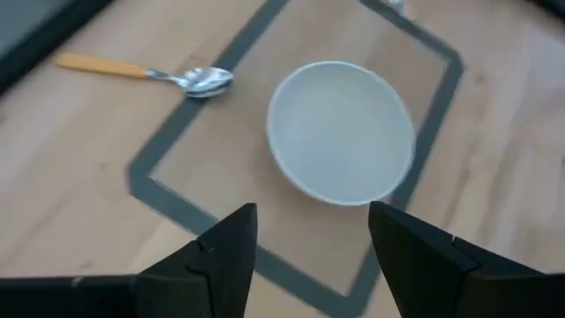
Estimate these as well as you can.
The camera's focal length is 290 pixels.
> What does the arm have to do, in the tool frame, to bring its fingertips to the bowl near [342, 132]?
Right 5.8 cm, down 2.8 cm and forward 23.7 cm
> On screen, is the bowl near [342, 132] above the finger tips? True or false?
True
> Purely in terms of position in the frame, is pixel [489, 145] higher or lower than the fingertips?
Higher
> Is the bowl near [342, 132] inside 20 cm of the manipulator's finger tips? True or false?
False
